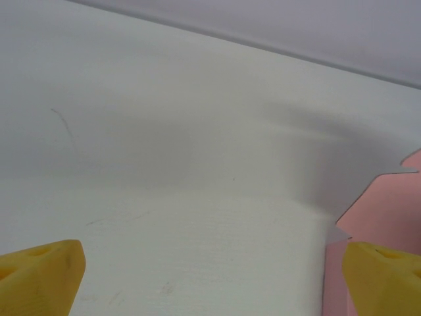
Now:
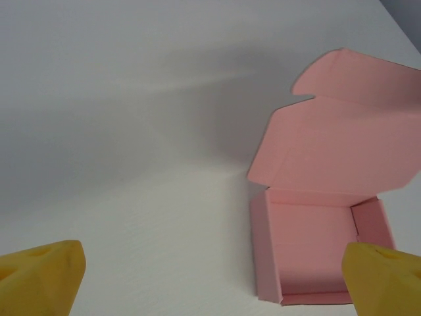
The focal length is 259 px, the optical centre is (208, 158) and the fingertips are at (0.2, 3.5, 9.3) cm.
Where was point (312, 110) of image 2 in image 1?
[412, 181]
